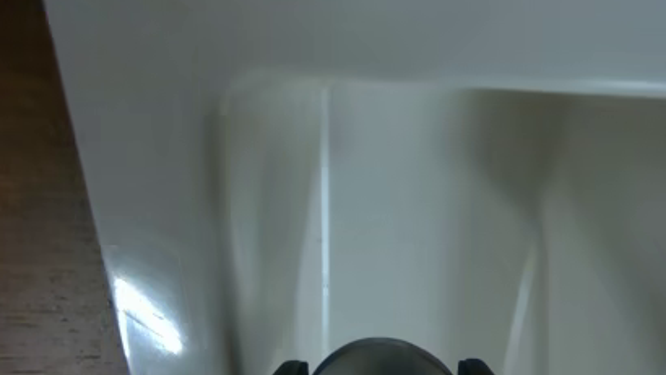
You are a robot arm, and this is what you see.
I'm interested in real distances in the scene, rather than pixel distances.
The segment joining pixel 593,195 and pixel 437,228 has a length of 0.04 metres.
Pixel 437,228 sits 0.13 metres from the camera.
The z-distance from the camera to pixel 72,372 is 0.16 metres.
